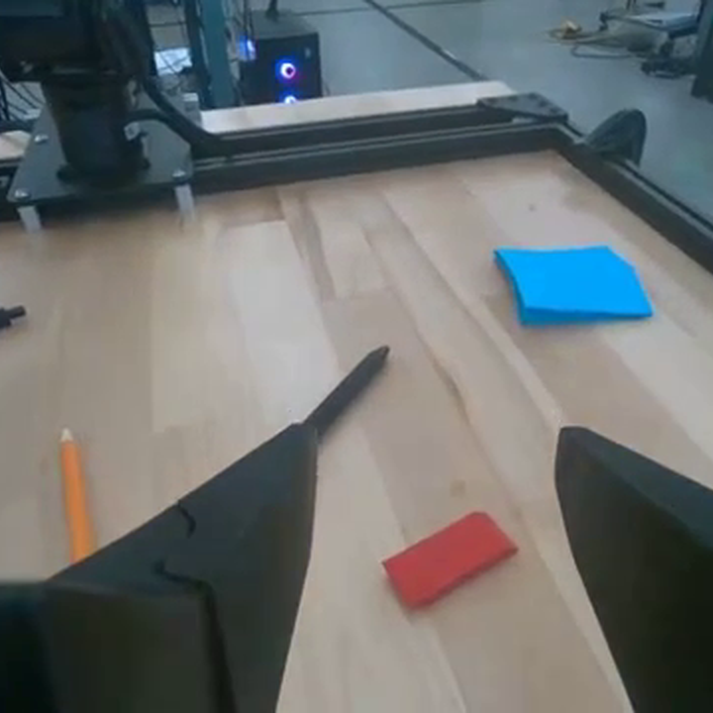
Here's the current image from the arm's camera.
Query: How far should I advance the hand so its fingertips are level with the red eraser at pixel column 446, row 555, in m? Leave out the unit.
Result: 0.103
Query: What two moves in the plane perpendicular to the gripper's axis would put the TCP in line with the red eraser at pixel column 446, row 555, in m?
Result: 0.012 to the right / 0.098 down
